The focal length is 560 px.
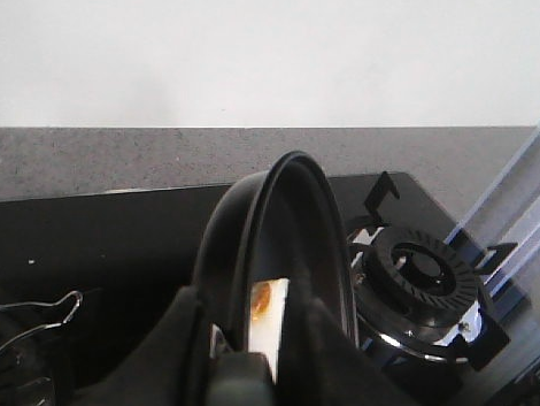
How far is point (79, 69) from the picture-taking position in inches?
21.05

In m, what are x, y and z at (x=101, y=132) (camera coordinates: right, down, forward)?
(-0.179, -0.075, 0.596)

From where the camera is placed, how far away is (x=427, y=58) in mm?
792

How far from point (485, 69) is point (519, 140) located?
0.231 metres

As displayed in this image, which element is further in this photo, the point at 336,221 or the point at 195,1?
the point at 195,1

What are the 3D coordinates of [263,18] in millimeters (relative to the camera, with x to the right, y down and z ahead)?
(-7, -195, 601)

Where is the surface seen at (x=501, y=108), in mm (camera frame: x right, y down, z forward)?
(399, -162, 989)

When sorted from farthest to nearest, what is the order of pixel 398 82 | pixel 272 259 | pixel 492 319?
pixel 398 82 > pixel 492 319 > pixel 272 259

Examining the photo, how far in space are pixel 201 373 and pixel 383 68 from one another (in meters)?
0.713

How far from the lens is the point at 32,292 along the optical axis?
41.9 centimetres

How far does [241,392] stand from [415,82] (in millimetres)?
781

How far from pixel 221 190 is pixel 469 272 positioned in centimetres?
27.4

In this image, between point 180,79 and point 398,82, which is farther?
point 398,82

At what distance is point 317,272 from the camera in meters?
0.264

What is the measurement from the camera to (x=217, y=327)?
5.41 inches

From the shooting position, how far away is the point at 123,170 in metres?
0.566

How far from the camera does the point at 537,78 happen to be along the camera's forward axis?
0.976 metres

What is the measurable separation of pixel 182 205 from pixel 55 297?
168 millimetres

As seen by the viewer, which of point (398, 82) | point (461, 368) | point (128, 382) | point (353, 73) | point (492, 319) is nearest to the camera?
point (128, 382)

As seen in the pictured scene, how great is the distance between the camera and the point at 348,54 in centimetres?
70.7

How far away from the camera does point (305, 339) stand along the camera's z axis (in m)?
0.102

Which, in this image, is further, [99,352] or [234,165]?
[234,165]

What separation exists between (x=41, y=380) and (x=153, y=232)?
0.183 meters
